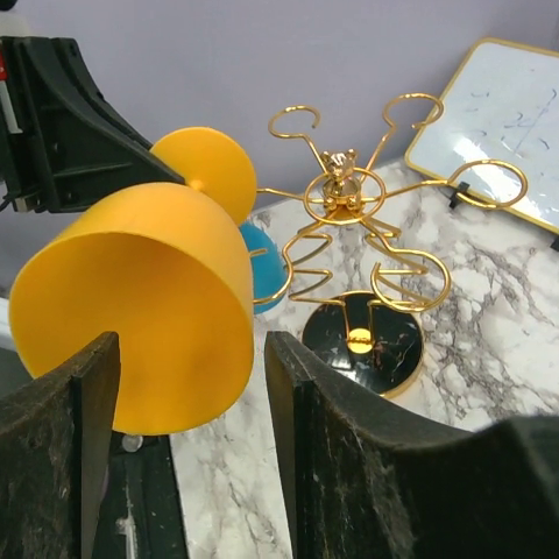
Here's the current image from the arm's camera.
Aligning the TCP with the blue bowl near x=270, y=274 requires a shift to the right.
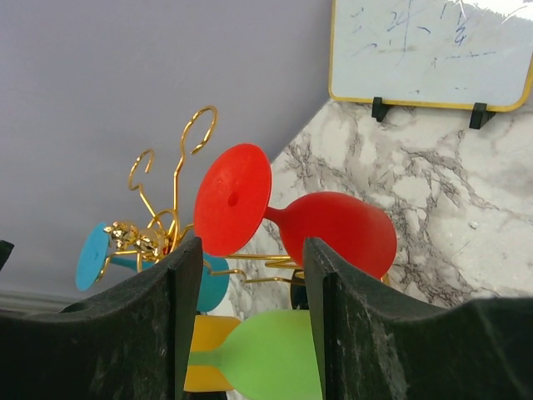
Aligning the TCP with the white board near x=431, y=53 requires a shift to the right.
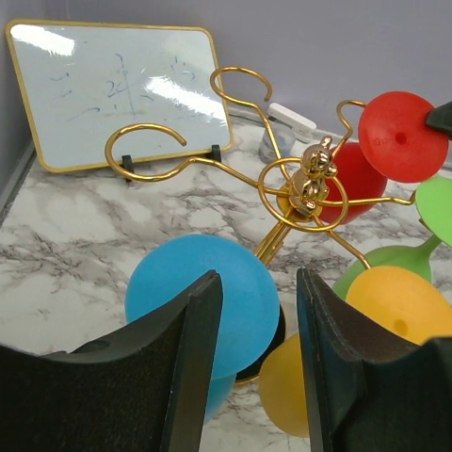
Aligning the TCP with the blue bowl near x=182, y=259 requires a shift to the left.
